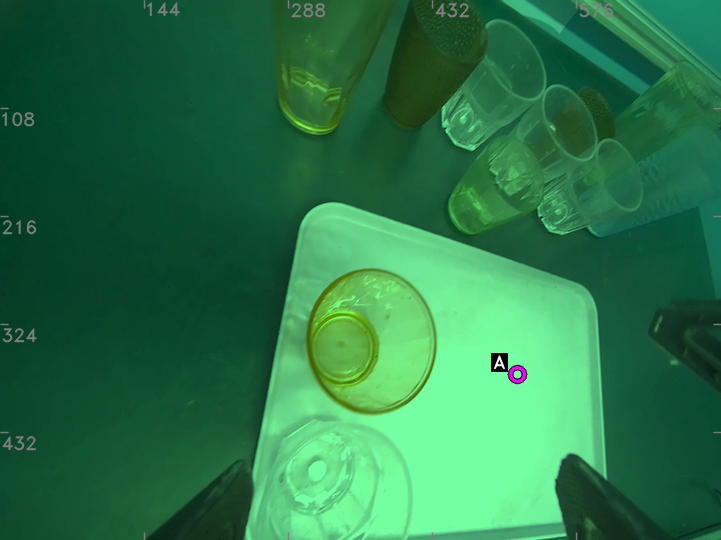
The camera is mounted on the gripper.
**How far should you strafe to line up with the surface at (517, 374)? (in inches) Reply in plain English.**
Looks like 5.0 inches right.

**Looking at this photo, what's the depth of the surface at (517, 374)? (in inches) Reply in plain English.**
It's about 13.2 inches away.

